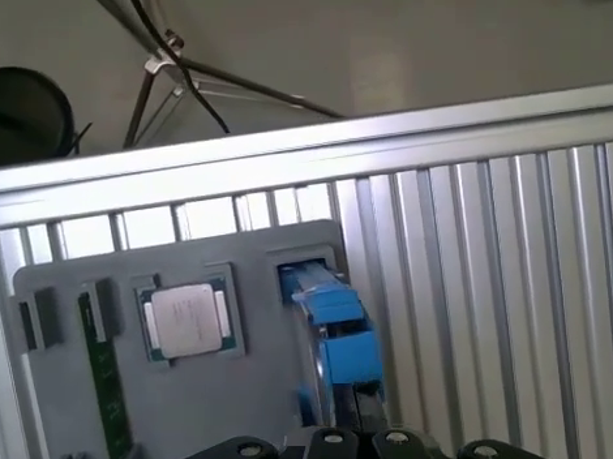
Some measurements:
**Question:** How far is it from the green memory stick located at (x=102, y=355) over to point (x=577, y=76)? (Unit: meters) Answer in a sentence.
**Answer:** The real-world distance between the green memory stick located at (x=102, y=355) and point (x=577, y=76) is approximately 1.256 m.

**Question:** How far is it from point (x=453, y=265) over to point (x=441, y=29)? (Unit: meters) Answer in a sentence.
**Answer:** The real-world distance between point (x=453, y=265) and point (x=441, y=29) is approximately 1.019 m.

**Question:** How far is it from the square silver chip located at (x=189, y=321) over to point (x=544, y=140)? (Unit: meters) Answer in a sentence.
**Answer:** The real-world distance between the square silver chip located at (x=189, y=321) and point (x=544, y=140) is approximately 0.265 m.

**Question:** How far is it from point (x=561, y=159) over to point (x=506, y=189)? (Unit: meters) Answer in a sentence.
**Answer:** The real-world distance between point (x=561, y=159) and point (x=506, y=189) is approximately 0.044 m.

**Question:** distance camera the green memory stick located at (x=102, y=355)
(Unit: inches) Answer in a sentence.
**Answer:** From the viewpoint of this photo, the green memory stick located at (x=102, y=355) is 12.4 in away.

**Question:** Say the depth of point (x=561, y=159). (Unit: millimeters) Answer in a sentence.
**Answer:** Along the camera's viewing axis, point (x=561, y=159) is 353 mm out.

